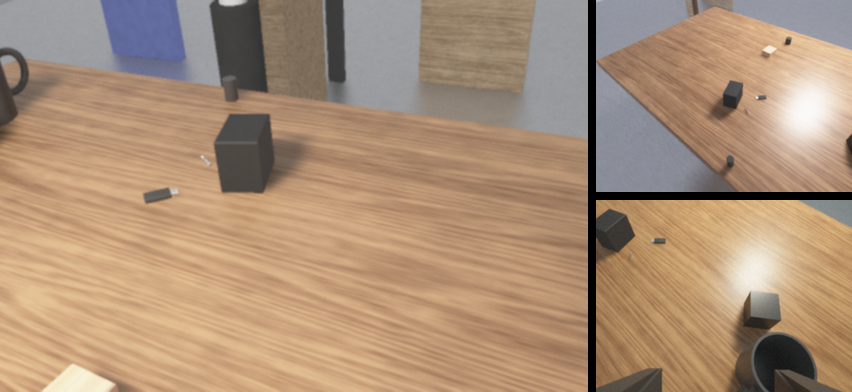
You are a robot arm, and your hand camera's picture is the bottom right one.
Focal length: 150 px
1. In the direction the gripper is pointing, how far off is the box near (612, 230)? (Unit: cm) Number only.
19.9
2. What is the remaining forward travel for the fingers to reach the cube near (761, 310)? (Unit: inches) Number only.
5.9
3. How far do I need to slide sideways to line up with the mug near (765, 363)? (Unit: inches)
right by 3.0
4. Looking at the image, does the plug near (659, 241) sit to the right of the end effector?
no
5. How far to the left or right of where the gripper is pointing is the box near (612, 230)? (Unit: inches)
left by 8.1
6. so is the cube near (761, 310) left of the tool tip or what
no
